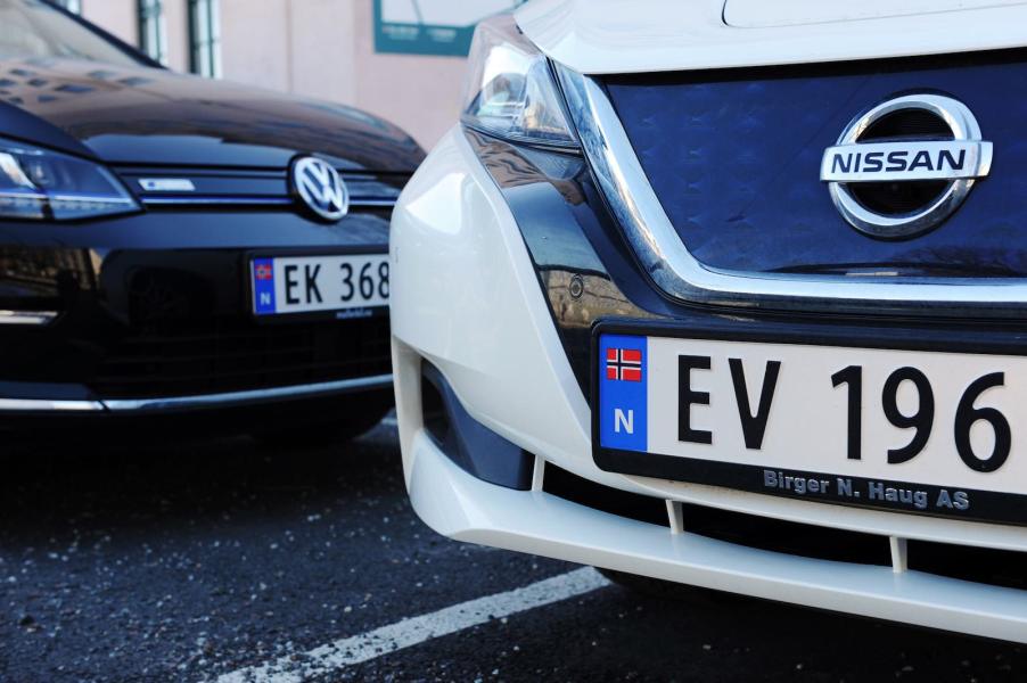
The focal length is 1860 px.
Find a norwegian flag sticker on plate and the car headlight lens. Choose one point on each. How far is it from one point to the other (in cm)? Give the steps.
Norwegian flag sticker on plate: pixel (623, 392), depth ≈ 189.5 cm
Car headlight lens: pixel (514, 89), depth ≈ 214.7 cm
Offset in the image plane ≈ 36.1 cm
Depth offset = 214.7 - 189.5 = 25.2 cm
Distance = sqrt(offset in the image plane^2 + depth offset^2) = sqrt(36.1^2 + 25.2^2) = 44.0 cm
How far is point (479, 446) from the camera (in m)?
2.068
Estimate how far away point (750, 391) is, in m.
1.819
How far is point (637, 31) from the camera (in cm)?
197.3
